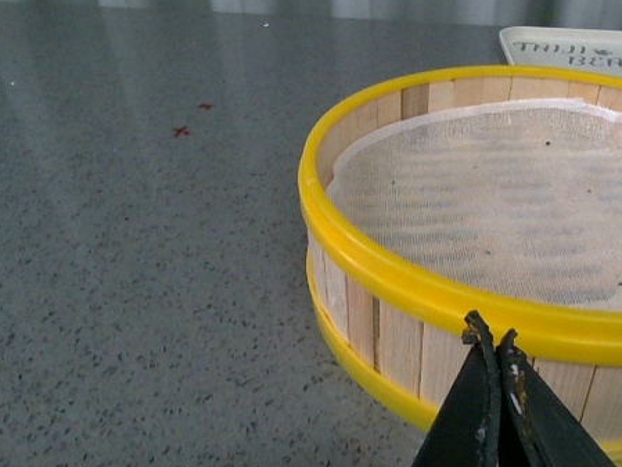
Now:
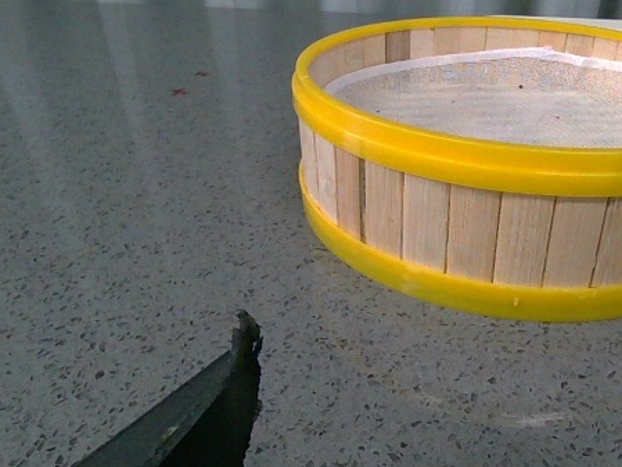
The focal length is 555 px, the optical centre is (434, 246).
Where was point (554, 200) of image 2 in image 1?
[595, 366]
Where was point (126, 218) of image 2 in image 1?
[121, 315]
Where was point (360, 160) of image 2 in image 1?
[375, 297]
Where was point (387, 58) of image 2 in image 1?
[403, 115]
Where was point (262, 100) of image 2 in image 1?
[269, 143]
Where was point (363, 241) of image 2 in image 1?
[377, 371]
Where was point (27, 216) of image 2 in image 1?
[14, 312]
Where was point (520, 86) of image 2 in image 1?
[547, 142]
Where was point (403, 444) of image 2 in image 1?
out of view
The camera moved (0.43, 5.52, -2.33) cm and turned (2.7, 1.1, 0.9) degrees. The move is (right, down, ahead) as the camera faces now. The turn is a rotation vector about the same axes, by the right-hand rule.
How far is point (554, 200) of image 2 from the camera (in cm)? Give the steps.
Match in image 1: (595, 366)
Lens distortion: small
Without the rotation = (595, 366) rotated by (-2.7, -1.1, -0.9) degrees = (587, 390)
Shift in y = 390 − 200 = 190 px
Pixels from centre = 390 − 246 = 144 px
Depth = (focal length × move down − pixels from centre × move ahead) / shift = (555 × 5.52 − 144 × (-2.33)) / 190 = (3063.6 − (-335.52)) / 190 = 3399.12 / 190 = 17.9 cm
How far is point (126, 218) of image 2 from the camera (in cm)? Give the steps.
Match in image 1: (121, 315)
Lens distortion: small
Without the rotation = (121, 315) rotated by (-2.7, -1.1, -0.9) degrees = (106, 348)
Shift in y = 348 − 218 = 130 px
Pixels from centre = 348 − 246 = 102 px
Depth = (focal length × move down − pixels from centre × move ahead) / shift = (555 × 5.52 − 102 × (-2.33)) / 130 = (3063.6 − (-237.66)) / 130 = 3301.26 / 130 = 25.4 cm
